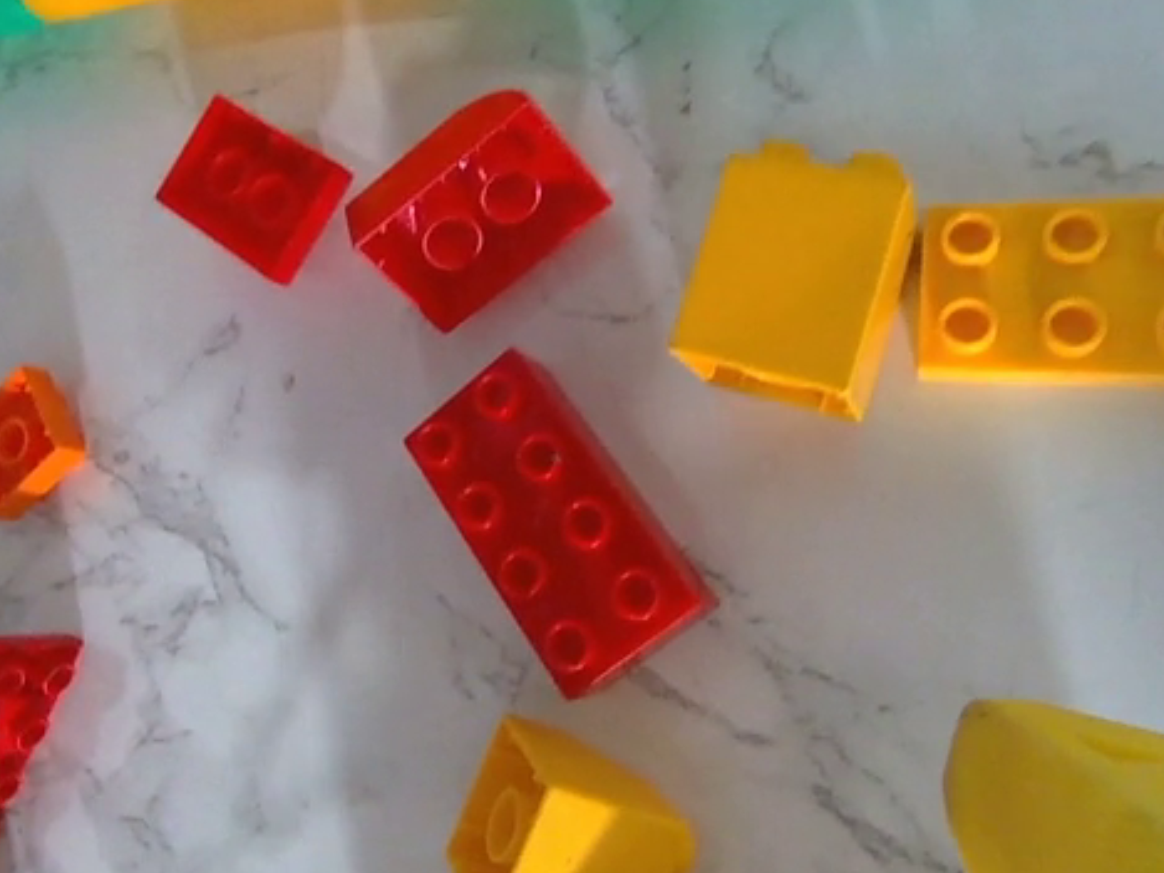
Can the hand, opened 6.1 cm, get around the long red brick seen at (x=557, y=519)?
yes
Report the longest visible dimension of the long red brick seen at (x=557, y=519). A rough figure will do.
6 cm
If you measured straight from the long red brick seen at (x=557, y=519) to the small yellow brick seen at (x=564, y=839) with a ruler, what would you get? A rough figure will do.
6 cm
